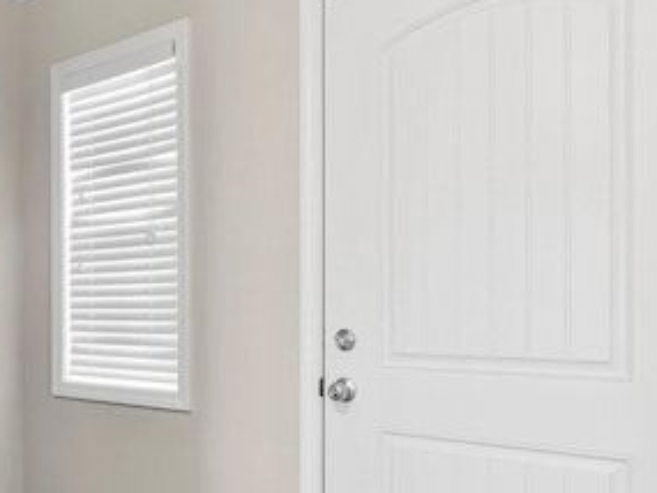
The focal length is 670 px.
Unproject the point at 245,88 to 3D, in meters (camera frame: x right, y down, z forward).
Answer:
(-0.25, -0.46, 1.99)

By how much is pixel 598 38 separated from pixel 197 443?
1496 mm

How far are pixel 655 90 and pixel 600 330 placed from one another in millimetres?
493

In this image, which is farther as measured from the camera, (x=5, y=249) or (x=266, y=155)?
(x=5, y=249)

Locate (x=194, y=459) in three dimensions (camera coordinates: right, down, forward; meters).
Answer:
(-0.42, 0.67, 2.01)

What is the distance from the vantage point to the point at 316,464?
1786 millimetres

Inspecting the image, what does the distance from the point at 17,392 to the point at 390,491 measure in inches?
61.1

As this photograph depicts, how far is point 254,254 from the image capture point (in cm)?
194

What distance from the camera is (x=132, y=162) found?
223 cm

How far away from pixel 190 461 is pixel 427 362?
0.85 m

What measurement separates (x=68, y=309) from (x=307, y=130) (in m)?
1.15

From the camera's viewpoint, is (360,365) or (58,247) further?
(58,247)

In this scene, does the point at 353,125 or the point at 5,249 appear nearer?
the point at 353,125

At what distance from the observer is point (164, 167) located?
215cm

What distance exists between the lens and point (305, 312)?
1826mm

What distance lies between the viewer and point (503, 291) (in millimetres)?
1599

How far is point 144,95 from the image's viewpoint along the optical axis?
222 centimetres

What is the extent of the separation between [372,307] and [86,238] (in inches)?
45.4

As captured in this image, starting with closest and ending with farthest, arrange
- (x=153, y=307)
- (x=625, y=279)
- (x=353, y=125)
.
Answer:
1. (x=625, y=279)
2. (x=353, y=125)
3. (x=153, y=307)

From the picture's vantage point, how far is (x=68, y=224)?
2368 mm

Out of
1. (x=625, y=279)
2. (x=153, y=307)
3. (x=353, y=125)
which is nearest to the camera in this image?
(x=625, y=279)

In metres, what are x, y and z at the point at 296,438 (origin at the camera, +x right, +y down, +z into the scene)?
(-0.10, 0.54, 1.83)

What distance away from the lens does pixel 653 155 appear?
1.48 meters
